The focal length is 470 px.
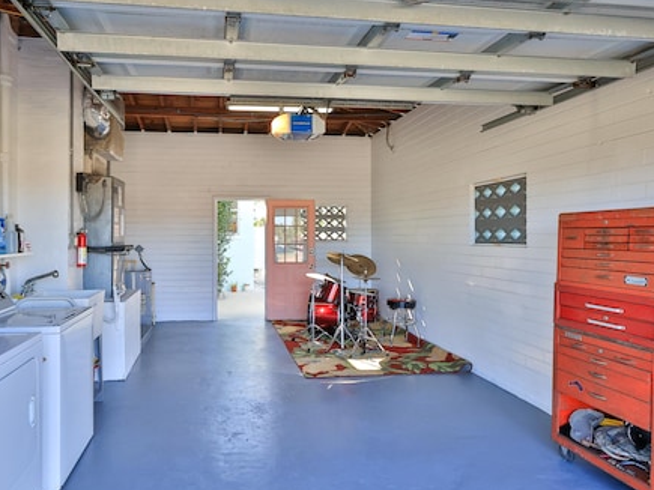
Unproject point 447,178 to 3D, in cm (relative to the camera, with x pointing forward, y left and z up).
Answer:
(580, -141, 80)

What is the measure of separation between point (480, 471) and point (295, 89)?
9.66ft

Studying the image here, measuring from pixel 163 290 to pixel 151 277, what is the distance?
56 centimetres

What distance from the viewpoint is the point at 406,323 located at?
695 centimetres

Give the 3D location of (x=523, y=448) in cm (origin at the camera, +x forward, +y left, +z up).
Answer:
(353, -137, -144)

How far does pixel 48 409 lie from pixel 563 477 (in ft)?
10.4

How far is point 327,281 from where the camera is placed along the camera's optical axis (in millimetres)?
7135

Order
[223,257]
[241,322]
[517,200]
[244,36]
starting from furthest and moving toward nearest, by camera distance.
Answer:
[223,257]
[241,322]
[517,200]
[244,36]

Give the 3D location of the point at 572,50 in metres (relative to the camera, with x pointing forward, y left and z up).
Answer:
(3.14, -1.53, 1.23)

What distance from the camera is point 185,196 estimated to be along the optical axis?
25.3 feet

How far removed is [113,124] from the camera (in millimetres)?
4984

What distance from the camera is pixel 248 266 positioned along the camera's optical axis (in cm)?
1247

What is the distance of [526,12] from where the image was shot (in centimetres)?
254

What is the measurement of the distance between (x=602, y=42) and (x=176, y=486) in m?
3.69

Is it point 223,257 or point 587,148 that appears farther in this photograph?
point 223,257

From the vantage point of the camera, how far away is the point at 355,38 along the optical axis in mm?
2817

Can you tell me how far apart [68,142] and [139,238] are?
3730 mm

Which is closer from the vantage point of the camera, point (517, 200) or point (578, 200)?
point (578, 200)

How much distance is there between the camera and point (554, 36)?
9.34ft

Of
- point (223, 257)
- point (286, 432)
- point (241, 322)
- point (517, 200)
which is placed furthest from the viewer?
point (223, 257)

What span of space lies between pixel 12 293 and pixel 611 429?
176 inches

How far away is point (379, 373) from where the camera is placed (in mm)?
5114

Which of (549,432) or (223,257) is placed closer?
(549,432)
